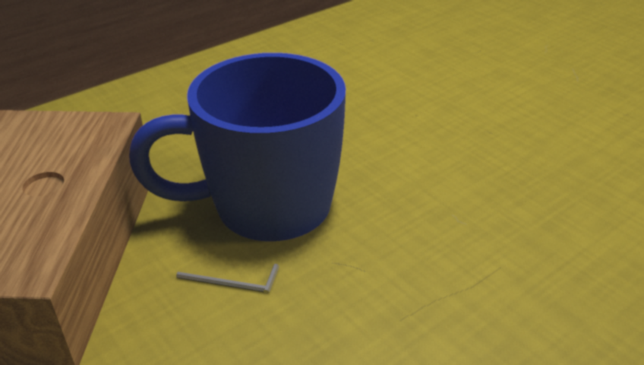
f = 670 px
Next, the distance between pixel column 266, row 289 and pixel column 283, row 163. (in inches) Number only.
2.4
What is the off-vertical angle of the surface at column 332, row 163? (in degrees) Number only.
5
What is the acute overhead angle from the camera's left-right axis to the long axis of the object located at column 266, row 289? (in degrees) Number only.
13
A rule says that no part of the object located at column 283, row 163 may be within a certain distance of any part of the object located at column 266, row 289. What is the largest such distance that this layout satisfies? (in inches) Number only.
0.7
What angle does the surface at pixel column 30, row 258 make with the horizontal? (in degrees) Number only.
0
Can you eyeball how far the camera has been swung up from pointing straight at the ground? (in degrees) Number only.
52
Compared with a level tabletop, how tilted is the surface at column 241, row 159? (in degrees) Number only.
88
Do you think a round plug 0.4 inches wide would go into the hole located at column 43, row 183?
yes
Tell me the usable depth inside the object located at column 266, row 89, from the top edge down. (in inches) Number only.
2.6
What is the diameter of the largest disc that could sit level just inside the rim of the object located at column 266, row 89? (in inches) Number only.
2.8
